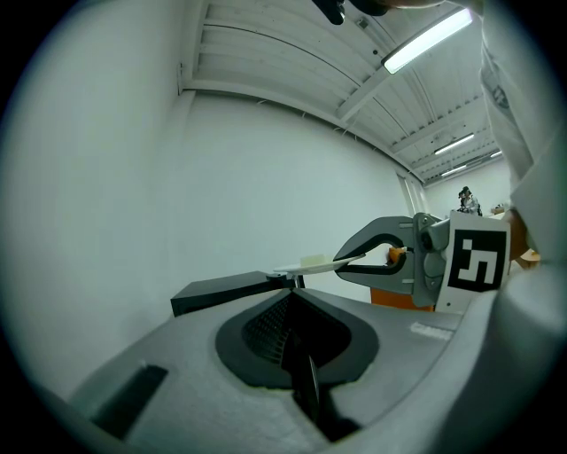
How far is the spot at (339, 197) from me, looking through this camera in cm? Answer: It's about 135.4 centimeters away.
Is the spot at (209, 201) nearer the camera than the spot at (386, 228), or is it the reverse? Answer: The spot at (386, 228) is nearer the lens.
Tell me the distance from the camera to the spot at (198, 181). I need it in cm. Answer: 77.5 centimeters, roughly.
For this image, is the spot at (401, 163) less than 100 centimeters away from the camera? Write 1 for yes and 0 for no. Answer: 0
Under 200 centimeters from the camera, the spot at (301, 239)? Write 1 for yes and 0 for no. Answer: 1
